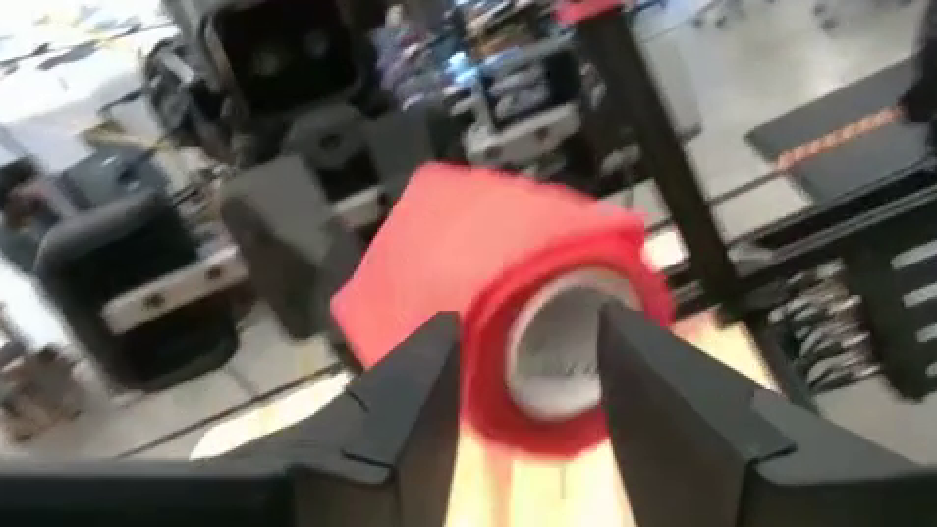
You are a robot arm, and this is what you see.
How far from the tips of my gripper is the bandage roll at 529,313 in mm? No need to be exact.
6 millimetres

